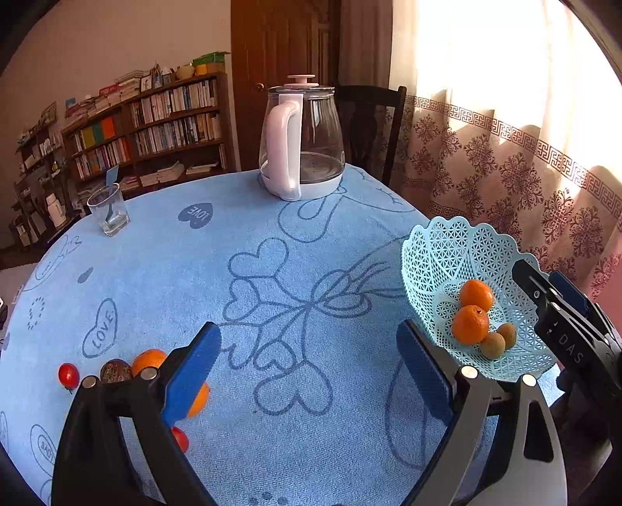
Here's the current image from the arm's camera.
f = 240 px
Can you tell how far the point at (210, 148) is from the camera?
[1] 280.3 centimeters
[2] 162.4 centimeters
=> [2]
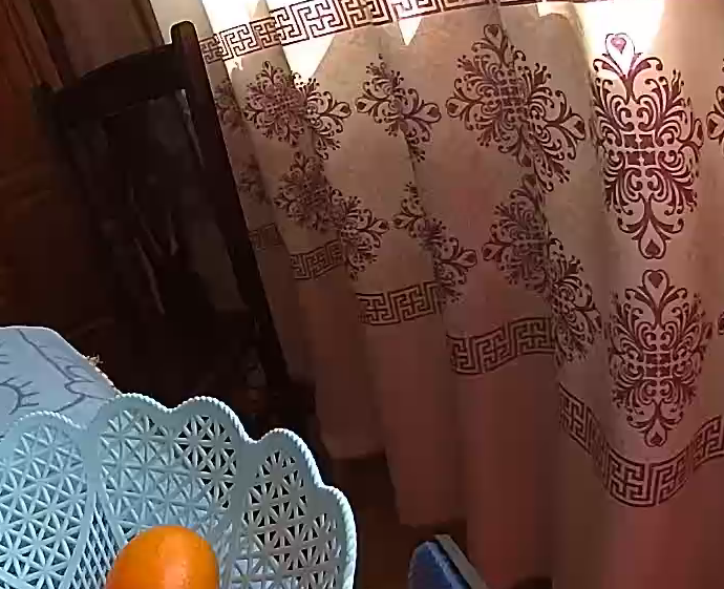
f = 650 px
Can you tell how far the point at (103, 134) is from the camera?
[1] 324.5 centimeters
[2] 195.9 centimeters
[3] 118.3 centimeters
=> [3]
